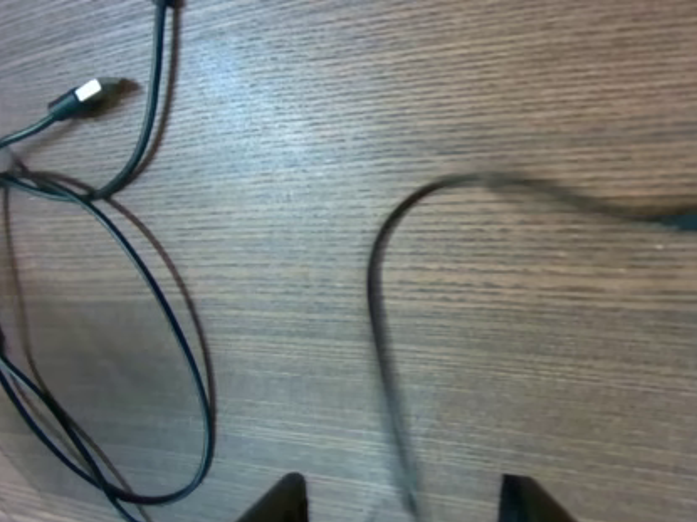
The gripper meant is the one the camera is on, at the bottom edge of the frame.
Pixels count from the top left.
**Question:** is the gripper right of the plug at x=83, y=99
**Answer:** Yes

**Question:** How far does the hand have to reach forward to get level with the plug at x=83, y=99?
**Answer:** About 159mm along the axis.

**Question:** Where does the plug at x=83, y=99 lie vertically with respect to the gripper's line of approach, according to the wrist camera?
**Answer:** A correction of 54mm up.

